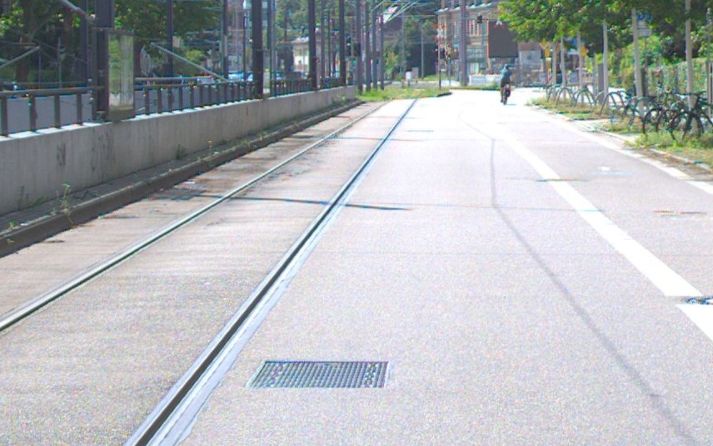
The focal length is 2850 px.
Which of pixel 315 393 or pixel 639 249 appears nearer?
pixel 315 393

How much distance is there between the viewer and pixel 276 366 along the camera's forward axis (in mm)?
14849

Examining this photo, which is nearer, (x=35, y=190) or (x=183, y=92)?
(x=35, y=190)

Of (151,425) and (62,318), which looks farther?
(62,318)

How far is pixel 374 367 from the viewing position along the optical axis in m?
14.9

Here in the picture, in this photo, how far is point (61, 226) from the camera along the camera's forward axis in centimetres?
2622

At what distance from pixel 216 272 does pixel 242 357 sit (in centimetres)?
599

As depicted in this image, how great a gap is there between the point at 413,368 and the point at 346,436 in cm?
300

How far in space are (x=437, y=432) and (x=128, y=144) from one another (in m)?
24.0

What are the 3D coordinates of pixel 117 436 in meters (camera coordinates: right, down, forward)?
(-0.99, 0.88, 11.96)

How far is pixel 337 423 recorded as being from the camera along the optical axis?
12.5 meters

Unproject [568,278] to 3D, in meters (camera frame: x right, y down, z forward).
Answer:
(1.56, 0.41, 21.02)

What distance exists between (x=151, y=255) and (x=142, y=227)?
169 inches

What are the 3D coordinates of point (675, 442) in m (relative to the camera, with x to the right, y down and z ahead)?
(1.33, 0.91, 11.87)

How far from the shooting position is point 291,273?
21.6 meters

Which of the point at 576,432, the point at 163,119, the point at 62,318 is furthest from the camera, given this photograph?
the point at 163,119

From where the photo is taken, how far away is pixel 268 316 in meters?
18.0

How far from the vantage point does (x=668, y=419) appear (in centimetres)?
1267

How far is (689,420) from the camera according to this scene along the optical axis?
12.7 meters

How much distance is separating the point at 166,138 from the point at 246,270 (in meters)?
18.7

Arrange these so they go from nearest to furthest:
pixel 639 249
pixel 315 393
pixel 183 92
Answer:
pixel 315 393, pixel 639 249, pixel 183 92

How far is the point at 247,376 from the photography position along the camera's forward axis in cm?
1424

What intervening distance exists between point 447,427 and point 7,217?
1447 cm
